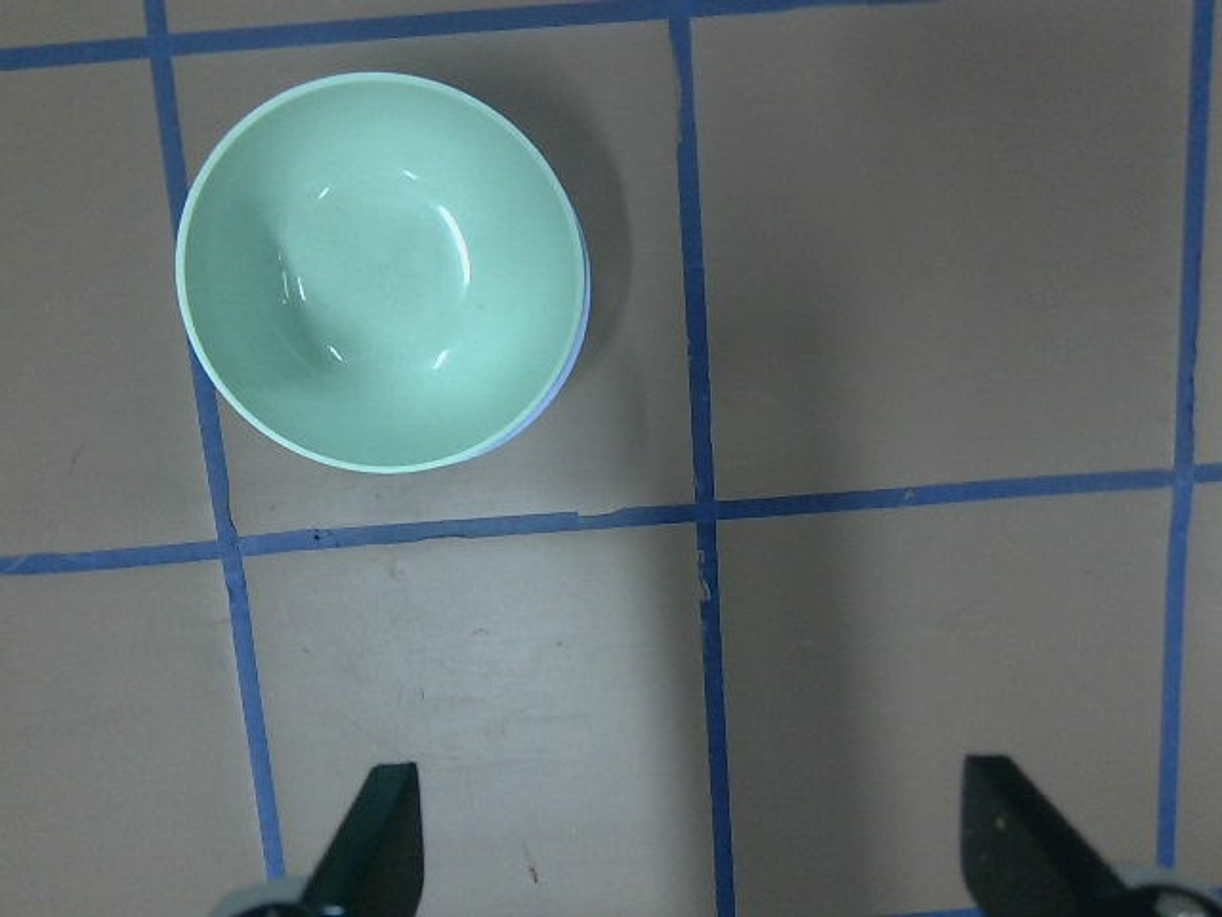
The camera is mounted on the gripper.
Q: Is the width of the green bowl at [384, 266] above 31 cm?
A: No.
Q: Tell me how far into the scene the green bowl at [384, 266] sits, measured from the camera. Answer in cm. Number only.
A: 41.2
